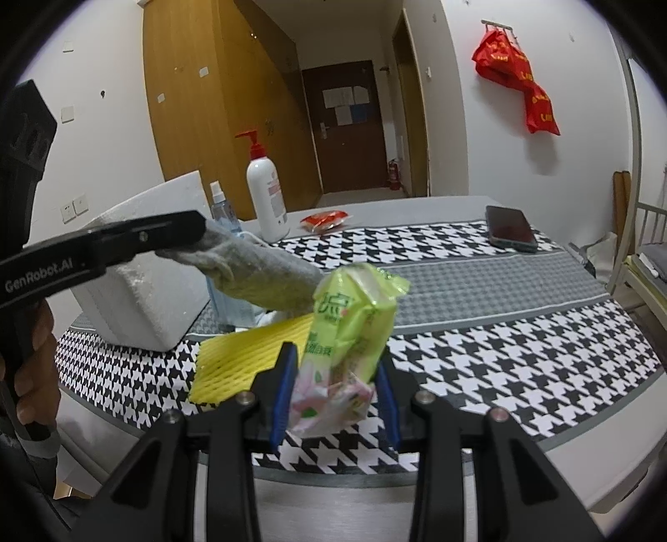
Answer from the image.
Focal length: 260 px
Question: Find the distance between the houndstooth mat at x=521, y=355 and the camera. Use inches. Digits only.
Answer: 6.3

Question: The surface at x=344, y=75 is how far from the camera? Use inches. Digits only.
Answer: 109.7

Question: Is the surface at x=467, y=372 more than 2.8 in from where the picture was taken? Write 1 for yes and 0 for no.
Answer: 1

Question: How much further from the lens than the surface at x=452, y=481 is the surface at x=502, y=239? Use inches. Digits only.
Answer: 10.0

